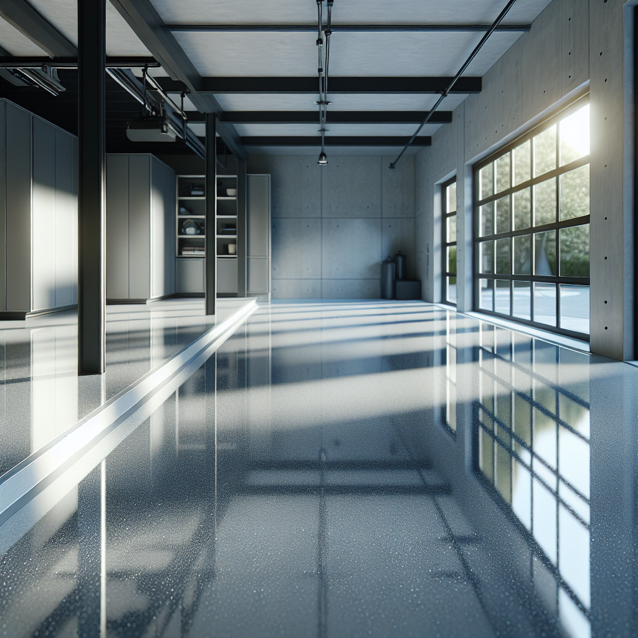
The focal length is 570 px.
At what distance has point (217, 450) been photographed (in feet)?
8.23

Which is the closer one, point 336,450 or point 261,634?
point 261,634

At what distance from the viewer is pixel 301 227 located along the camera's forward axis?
14.6 meters

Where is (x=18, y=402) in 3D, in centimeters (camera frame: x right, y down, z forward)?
(-165, 46, 311)

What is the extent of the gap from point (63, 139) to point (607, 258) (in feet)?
25.5

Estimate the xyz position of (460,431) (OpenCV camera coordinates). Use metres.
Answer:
(0.70, 0.55, 2.79)

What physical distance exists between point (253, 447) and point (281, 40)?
615 centimetres

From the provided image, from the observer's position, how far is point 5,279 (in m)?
7.73

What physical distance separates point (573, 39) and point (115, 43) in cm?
536

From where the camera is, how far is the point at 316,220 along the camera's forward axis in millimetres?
14578

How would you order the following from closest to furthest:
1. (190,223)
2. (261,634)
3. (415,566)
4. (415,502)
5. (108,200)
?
(261,634) < (415,566) < (415,502) < (108,200) < (190,223)

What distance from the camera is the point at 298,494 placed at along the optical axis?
6.66ft

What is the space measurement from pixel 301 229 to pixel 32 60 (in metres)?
8.75

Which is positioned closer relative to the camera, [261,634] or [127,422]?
[261,634]

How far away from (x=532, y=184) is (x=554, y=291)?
1.50m

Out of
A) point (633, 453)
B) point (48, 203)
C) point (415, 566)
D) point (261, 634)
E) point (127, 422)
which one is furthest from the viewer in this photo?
point (48, 203)

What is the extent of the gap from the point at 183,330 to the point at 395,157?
982 cm

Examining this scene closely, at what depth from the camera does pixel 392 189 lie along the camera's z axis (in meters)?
14.5

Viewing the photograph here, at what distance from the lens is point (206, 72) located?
8281 millimetres

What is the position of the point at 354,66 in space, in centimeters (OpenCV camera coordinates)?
(52, -363, 817)

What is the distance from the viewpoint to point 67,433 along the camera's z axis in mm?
2480

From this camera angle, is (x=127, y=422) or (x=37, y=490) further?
(x=127, y=422)

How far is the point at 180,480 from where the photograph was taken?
2158mm
